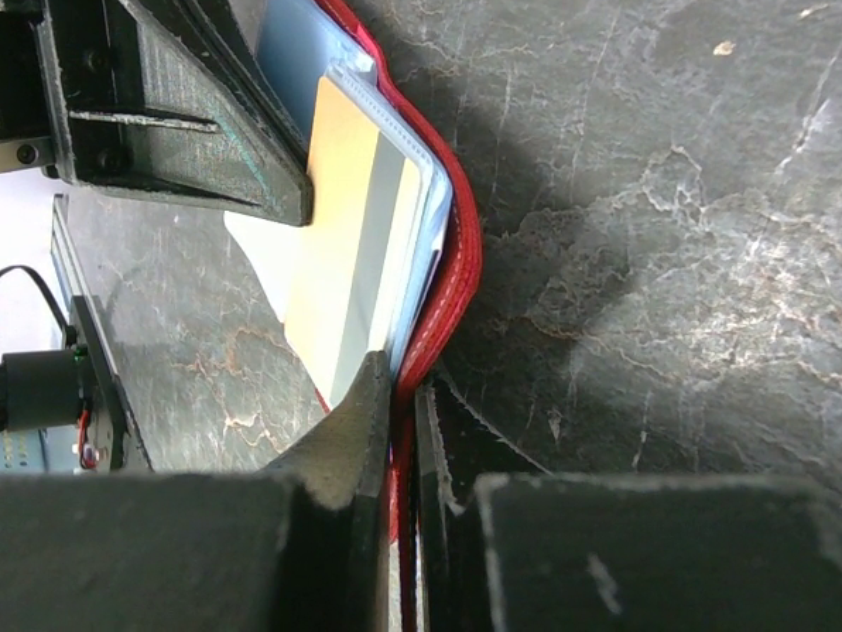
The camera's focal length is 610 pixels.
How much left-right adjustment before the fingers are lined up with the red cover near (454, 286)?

right 1.0 cm

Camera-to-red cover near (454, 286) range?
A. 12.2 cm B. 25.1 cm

A

